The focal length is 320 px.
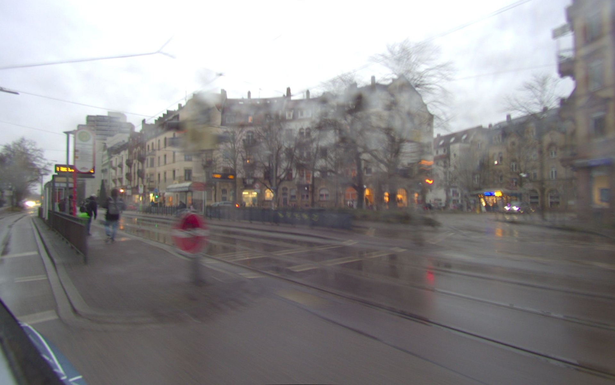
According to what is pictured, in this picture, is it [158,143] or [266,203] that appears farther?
[158,143]

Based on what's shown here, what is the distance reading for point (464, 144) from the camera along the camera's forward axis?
75535mm

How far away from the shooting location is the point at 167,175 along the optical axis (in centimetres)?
6274

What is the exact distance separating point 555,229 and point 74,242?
22823mm

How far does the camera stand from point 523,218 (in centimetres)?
2339

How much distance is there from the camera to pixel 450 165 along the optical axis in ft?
33.0

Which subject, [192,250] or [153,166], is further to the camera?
[153,166]

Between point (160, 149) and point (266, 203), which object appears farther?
point (160, 149)

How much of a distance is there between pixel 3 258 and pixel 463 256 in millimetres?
13683

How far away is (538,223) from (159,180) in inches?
2543

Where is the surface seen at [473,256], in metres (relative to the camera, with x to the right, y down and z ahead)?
(4.75, 1.76, 8.88)

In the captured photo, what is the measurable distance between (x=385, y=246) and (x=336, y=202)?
38.3 meters

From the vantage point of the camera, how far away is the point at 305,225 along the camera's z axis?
16.2 m

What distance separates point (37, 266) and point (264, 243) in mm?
6720

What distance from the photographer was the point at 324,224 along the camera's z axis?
1499 cm

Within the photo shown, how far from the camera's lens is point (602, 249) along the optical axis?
22.6m

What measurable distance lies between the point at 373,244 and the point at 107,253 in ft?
27.6

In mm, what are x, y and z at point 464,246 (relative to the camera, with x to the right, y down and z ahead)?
(5678, 1865, 11219)

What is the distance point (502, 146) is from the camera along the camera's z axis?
63.0 metres

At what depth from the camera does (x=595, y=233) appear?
50.1 feet

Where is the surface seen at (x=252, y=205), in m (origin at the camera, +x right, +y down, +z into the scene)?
(-9.15, 2.51, 58.11)

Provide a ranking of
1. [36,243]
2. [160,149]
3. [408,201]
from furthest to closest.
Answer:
[160,149]
[408,201]
[36,243]

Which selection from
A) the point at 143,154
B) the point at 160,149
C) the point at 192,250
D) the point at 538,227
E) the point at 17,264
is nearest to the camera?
the point at 17,264
